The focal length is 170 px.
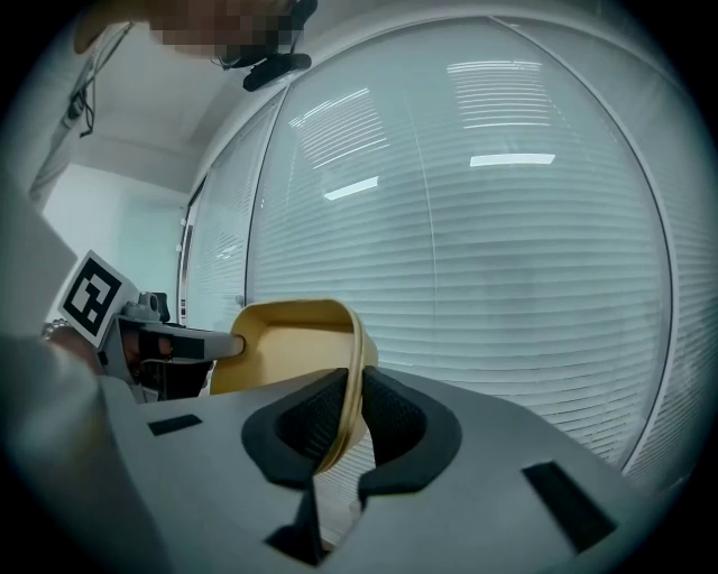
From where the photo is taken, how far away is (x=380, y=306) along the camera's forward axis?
0.30 m

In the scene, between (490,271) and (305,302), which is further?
(490,271)

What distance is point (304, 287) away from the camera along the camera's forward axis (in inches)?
15.37

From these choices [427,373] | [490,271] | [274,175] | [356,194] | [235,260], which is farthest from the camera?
[235,260]

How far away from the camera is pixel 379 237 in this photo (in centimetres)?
31.1

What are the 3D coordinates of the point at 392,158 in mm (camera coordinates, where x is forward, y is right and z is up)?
(304, 70, 261)

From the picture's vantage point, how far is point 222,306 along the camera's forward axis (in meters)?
0.61

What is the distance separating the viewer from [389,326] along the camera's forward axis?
0.29m

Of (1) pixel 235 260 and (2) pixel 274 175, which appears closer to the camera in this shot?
(2) pixel 274 175

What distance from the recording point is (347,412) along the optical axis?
0.285 feet

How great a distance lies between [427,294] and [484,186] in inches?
8.26

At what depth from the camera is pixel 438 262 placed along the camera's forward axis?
26.0 cm

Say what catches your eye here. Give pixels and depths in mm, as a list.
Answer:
- container (285, 342): 156 mm

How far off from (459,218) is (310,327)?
27.5 cm

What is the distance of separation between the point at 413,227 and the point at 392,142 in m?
0.21

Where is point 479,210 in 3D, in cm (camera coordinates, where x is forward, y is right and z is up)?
(22.9, 19.7, 11.9)

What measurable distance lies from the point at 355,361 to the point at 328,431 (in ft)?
0.14

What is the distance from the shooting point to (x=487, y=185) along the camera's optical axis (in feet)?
0.72
